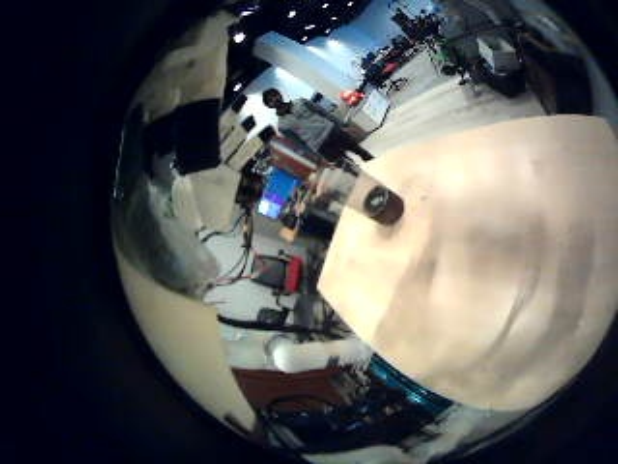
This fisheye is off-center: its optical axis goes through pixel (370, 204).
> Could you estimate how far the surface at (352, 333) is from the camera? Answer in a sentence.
The surface at (352, 333) is at a depth of 118.6 cm.
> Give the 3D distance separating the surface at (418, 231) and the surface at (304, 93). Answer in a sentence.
The estimated distance from the surface at (304, 93) to the surface at (418, 231) is 486.8 cm.
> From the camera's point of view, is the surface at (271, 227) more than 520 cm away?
No.
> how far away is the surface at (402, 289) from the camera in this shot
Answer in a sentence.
The camera sees the surface at (402, 289) at a depth of 36.3 cm.
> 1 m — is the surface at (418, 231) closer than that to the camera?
Yes.
